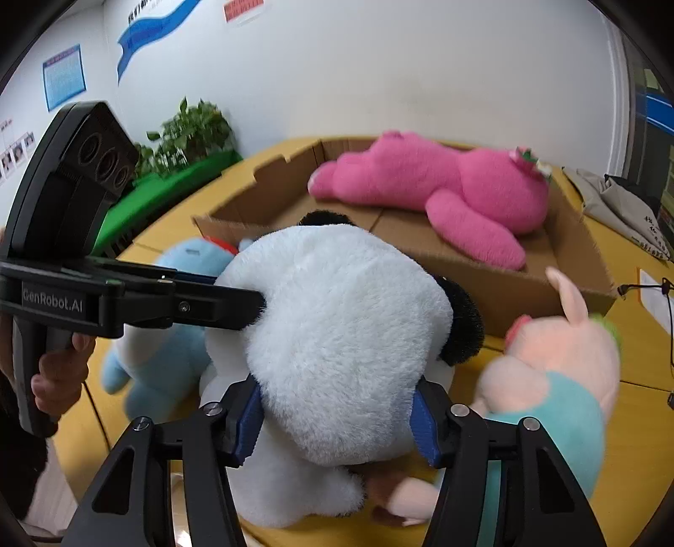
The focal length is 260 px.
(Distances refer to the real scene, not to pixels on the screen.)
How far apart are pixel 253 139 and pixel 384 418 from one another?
1.284 meters

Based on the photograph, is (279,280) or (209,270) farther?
(209,270)

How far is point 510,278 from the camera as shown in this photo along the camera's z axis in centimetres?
15.1

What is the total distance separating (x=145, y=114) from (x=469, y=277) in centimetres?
212.8

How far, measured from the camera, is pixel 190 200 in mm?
600

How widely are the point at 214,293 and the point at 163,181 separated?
129.1cm

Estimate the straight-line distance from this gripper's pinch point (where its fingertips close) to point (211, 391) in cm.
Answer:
8.2

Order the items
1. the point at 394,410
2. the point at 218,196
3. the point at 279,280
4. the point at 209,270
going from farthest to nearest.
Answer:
the point at 218,196, the point at 209,270, the point at 279,280, the point at 394,410

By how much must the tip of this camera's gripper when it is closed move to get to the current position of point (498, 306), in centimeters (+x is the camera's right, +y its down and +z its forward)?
(12.8, -2.3, 4.5)

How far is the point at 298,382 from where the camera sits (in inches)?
3.83

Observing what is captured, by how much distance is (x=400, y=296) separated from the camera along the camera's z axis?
0.106 meters

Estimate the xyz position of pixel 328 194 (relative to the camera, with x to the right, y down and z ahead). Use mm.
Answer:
(-9, -154, 395)

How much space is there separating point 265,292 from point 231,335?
30 mm

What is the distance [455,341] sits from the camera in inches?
5.02

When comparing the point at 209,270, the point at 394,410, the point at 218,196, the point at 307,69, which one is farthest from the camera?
the point at 307,69

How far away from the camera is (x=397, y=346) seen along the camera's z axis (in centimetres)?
9.9

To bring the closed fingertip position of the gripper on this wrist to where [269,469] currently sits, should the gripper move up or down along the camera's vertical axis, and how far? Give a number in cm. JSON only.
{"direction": "down", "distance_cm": 5.2}

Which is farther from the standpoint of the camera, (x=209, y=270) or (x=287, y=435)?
(x=209, y=270)

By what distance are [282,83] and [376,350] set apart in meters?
1.117

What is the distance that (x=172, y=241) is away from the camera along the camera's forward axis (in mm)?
443

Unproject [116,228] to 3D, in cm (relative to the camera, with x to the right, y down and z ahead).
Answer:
(-85.4, -24.4, 73.0)

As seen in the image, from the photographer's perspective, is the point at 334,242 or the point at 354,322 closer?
the point at 354,322

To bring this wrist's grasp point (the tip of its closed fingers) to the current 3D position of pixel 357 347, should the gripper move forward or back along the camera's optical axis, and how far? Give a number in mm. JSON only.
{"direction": "back", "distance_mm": 30}

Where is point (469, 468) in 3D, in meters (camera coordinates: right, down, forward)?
(0.035, 0.046, 0.048)

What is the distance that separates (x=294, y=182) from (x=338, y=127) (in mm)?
604

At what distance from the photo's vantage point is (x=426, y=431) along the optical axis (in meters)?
0.074

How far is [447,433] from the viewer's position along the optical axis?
0.069m
